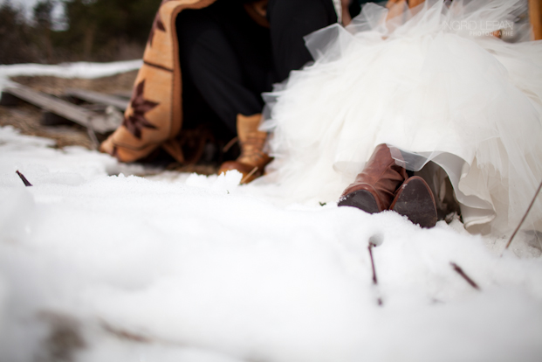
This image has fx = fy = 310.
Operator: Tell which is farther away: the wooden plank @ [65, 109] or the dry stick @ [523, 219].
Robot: the wooden plank
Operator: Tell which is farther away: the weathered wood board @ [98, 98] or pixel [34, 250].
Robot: the weathered wood board @ [98, 98]
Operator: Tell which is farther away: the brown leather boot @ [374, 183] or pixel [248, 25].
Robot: pixel [248, 25]
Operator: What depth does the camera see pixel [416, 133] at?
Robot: 75.3 cm
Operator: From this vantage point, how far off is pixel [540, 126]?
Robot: 68.7 cm
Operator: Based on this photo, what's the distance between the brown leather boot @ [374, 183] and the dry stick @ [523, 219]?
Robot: 26.9 cm
